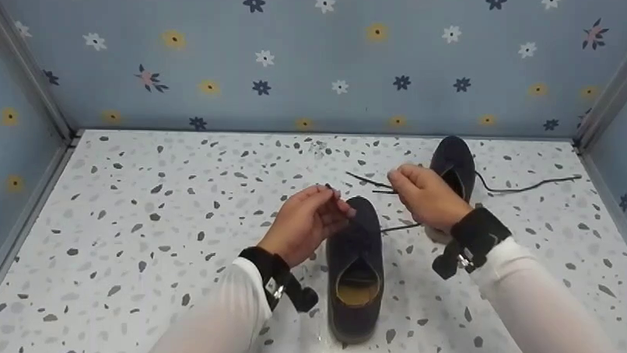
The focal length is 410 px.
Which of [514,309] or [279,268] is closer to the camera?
[514,309]

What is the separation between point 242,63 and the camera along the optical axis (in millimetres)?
833

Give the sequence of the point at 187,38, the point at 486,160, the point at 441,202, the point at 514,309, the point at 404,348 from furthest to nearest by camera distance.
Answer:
the point at 486,160, the point at 187,38, the point at 404,348, the point at 441,202, the point at 514,309

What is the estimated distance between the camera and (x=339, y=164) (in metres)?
0.87

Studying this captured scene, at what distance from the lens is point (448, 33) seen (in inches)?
30.17

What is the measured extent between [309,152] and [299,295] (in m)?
0.40

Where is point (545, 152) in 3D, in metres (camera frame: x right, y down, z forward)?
(0.538, -0.057, 0.902)

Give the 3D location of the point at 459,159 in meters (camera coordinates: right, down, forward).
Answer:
(0.287, -0.034, 0.779)

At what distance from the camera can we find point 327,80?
0.85m

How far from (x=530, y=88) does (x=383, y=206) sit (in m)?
0.43

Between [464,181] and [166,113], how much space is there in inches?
25.59

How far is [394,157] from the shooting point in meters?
0.89

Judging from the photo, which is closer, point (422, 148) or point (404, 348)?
point (404, 348)

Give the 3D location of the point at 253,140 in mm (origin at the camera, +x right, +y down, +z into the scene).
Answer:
(-129, -78, 915)

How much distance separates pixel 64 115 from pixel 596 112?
1184 millimetres

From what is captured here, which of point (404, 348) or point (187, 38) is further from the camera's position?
point (187, 38)

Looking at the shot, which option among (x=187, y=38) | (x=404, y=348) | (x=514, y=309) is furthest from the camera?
(x=187, y=38)

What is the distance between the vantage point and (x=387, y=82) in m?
0.85

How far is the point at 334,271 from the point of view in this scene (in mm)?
646

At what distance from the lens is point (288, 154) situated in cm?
89.0

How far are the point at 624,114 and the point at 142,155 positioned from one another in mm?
1040

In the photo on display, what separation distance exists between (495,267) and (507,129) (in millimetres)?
587

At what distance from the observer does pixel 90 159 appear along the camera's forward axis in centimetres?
88.1
